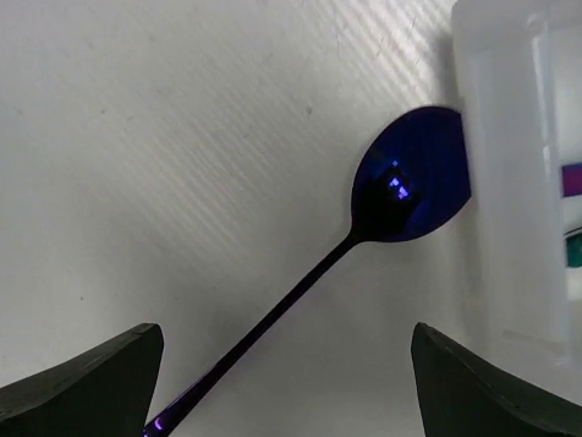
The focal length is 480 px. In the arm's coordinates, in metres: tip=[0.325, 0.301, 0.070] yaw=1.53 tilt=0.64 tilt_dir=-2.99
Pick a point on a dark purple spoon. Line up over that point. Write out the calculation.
Dark purple spoon: at (318, 276)
Going straight down, the gripper lands at: (308, 290)
Error right in the image ≈ 0.004 m
Error up in the image ≈ 0.007 m
Image right, in the arm's axes = (cos(yaw), sin(yaw)) = (cos(1.53), sin(1.53)) = (0.041, 0.999)
Image up, in the arm's axes = (-sin(yaw), cos(yaw)) = (-0.999, 0.041)
Move = error right × image right + error up × image up = 0.004 × (0.041, 0.999) + 0.007 × (-0.999, 0.041) = (-0.007, 0.004) m
Goal = tip + move = (0.325, 0.301) + (-0.007, 0.004) = (0.318, 0.305) m
Length of the move = √((-0.007)² + 0.004²) = 0.008 m
Lined up before moving (within 0.02 m)? 0.008 < 0.02, so yes
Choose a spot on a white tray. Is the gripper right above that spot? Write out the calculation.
White tray: at (501, 165)
Going straight down, the gripper lands at: (308, 290)
Error right in the image ≈ 0.062 m
Error up in the image ≈ 0.053 m
Image right, in the arm's axes = (cos(yaw), sin(yaw)) = (cos(1.53), sin(1.53)) = (0.041, 0.999)
Image up, in the arm's axes = (-sin(yaw), cos(yaw)) = (-0.999, 0.041)
Move = error right × image right + error up × image up = 0.062 × (0.041, 0.999) + 0.053 × (-0.999, 0.041) = (-0.050, 0.064) m
Goal = tip + move = (0.325, 0.301) + (-0.050, 0.064) = (0.275, 0.365) m
Length of the move = √((-0.050)² + 0.064²) = 0.081 m
Lined up (within 0.02 m)? 0.081 ≥ 0.02, so no
